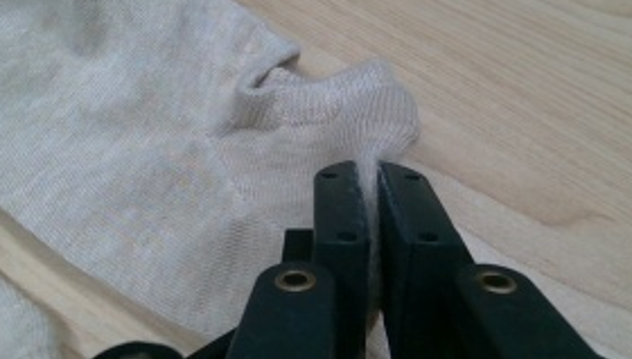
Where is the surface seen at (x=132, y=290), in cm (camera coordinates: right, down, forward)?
(-3.8, 2.3, 10.3)

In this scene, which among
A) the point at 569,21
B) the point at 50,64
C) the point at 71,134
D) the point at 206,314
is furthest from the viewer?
the point at 569,21

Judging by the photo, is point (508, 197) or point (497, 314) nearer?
point (497, 314)

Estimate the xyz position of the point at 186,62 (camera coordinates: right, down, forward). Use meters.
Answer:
(-0.037, -0.033, 0.140)

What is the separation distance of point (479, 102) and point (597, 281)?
6.2cm

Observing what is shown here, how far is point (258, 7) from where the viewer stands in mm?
175

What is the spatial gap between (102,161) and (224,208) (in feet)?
0.112

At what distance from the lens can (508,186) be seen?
0.453 feet

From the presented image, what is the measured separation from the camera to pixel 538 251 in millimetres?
128

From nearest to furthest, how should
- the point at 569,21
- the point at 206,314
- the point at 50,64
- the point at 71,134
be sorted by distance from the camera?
1. the point at 206,314
2. the point at 71,134
3. the point at 50,64
4. the point at 569,21

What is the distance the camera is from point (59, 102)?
0.136 metres

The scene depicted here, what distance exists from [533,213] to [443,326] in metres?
0.072

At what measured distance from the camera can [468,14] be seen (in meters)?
0.176

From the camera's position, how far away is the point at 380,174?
9.9cm

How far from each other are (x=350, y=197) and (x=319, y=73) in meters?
0.080

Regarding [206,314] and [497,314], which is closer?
[497,314]

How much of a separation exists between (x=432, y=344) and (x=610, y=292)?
0.072 meters

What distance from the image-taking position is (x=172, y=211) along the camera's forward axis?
11.1 centimetres

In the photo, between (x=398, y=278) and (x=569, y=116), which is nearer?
(x=398, y=278)

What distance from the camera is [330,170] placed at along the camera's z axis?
0.320ft

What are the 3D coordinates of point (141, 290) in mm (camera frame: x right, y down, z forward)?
(-36, 23, 101)

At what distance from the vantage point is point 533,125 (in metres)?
0.150

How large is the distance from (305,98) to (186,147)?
32 mm
